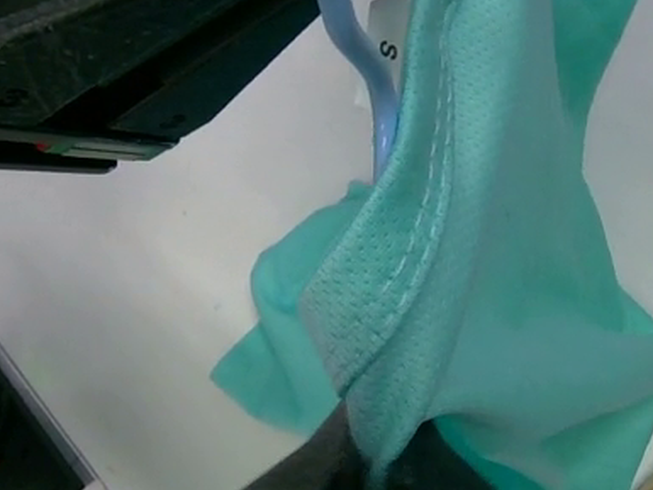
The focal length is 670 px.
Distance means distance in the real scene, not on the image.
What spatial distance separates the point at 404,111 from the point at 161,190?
431 millimetres

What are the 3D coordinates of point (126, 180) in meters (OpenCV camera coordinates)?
(-0.149, -0.047, 0.531)

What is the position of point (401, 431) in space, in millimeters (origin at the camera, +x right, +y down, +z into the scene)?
(11, 29, 101)

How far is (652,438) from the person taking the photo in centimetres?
32.6

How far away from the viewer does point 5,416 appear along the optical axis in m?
0.472

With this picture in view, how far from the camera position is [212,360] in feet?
1.449

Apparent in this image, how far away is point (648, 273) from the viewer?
0.361 meters

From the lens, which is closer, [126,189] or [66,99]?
[66,99]

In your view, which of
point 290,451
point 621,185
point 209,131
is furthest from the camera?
point 209,131

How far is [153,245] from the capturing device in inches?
19.56

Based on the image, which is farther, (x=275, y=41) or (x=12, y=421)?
(x=12, y=421)

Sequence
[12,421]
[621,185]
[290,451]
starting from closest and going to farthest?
[290,451]
[621,185]
[12,421]

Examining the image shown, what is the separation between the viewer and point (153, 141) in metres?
0.140

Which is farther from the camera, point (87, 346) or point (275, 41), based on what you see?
point (87, 346)

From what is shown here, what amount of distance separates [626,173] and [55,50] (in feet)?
1.188

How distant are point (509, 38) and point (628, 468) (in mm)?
284

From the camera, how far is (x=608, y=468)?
31.7cm

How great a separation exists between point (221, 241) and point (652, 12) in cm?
32.4

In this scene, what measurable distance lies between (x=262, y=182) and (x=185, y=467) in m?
0.198

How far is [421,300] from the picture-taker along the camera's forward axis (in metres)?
0.100

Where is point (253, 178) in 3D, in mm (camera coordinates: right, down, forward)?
(-50, -46, 489)

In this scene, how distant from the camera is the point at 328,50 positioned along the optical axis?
0.511 metres

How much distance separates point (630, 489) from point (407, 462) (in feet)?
0.916
